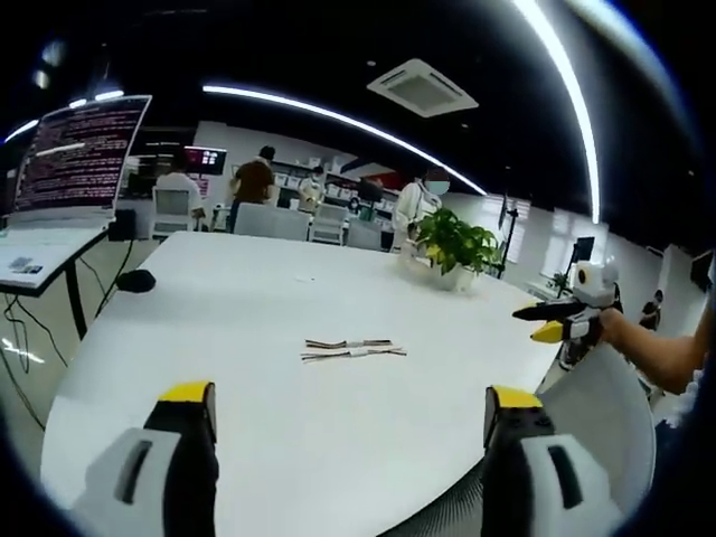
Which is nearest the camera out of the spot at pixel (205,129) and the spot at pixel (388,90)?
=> The spot at pixel (388,90)
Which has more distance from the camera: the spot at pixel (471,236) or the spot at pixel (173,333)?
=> The spot at pixel (471,236)
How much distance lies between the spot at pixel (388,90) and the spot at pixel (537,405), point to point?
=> 10.6 feet
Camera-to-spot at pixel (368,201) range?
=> 15.1 feet
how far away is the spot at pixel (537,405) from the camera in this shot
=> 0.2 feet
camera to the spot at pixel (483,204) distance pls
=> 16.9 feet
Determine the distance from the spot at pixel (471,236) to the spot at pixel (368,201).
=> 13.1 feet
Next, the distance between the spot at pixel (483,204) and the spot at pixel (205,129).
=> 23.1 feet
